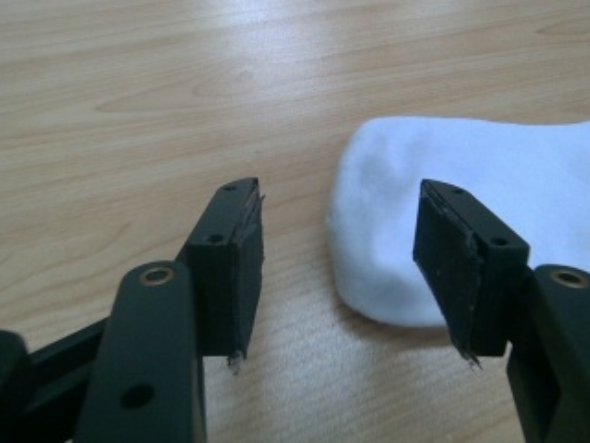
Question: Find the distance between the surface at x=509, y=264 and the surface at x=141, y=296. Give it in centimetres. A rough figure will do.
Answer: Roughly 7 cm.

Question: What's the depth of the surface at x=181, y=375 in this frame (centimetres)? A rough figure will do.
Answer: Roughly 5 cm.

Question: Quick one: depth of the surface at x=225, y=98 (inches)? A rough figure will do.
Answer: Roughly 7 in.

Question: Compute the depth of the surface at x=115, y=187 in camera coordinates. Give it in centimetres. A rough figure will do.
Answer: Roughly 15 cm.

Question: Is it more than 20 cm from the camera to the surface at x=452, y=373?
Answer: No.

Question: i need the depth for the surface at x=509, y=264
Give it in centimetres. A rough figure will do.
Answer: Roughly 7 cm.

